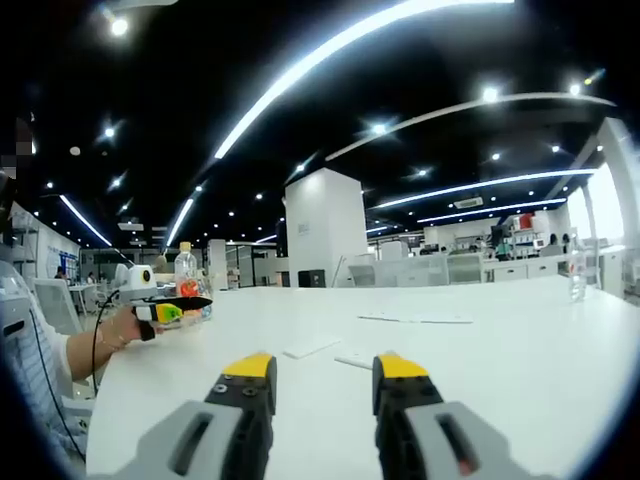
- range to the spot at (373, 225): 5289 millimetres
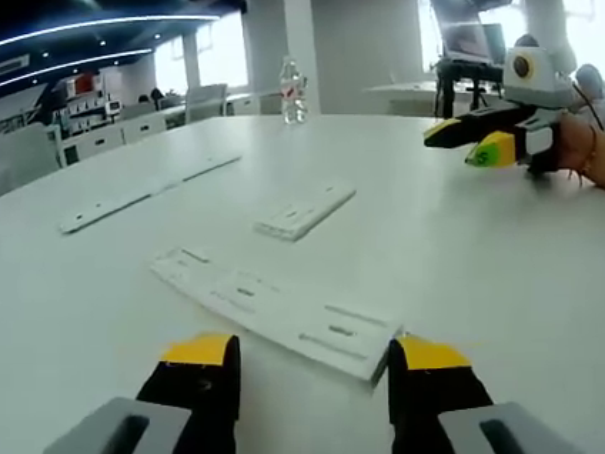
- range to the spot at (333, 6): 4044 millimetres
